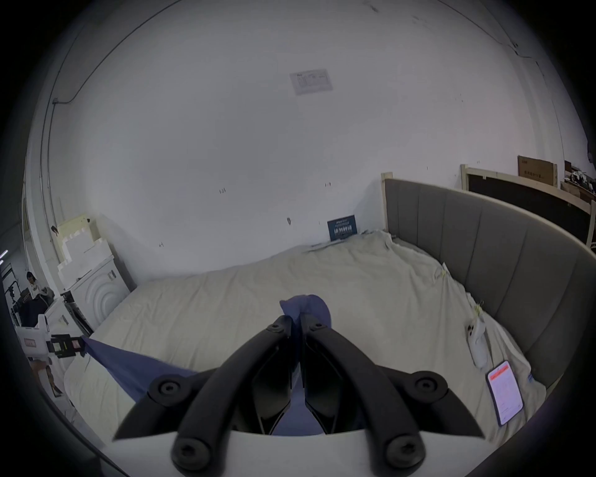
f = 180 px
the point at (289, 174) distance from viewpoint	37.6 inches
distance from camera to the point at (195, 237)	41.4 inches
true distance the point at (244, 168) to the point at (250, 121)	11.0 inches
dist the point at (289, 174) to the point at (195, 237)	28.8 inches
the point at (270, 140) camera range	34.6 inches
